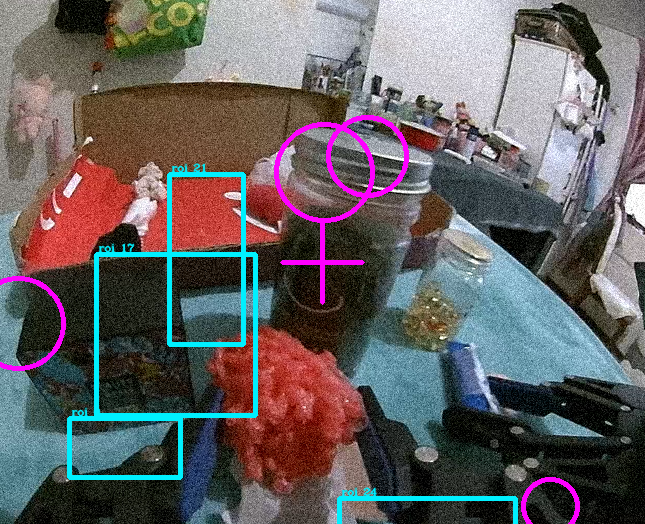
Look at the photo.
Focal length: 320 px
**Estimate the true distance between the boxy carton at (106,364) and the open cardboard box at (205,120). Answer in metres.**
0.367 meters

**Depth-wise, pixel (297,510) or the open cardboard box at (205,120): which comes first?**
Pixel (297,510)

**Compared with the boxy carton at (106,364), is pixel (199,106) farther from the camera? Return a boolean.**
True

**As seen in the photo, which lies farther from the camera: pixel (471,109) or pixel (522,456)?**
Pixel (471,109)

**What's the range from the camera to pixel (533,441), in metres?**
0.100 meters

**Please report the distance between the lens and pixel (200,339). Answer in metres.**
0.175 meters

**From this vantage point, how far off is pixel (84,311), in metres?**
0.091 meters

